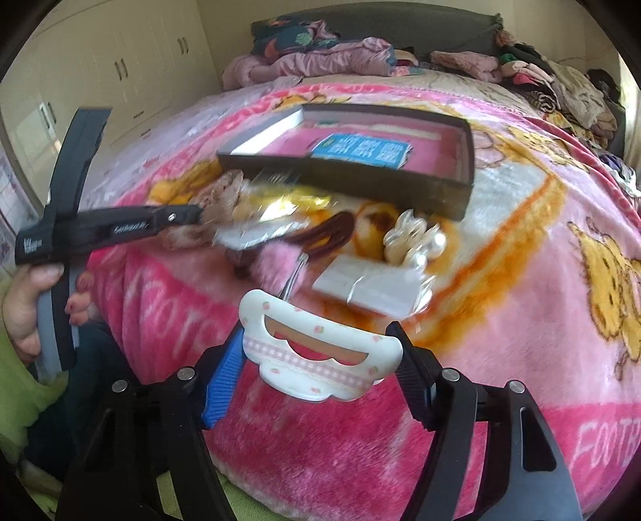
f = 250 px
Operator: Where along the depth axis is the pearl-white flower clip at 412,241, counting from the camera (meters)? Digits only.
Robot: 0.165
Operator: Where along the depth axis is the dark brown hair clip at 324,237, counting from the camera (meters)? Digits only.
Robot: 0.190
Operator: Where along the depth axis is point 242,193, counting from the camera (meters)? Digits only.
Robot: 0.208
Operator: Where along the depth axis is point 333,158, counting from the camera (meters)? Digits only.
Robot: 0.287
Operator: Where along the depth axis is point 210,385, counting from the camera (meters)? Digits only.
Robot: 0.066
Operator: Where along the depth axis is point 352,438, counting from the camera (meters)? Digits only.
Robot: 0.113
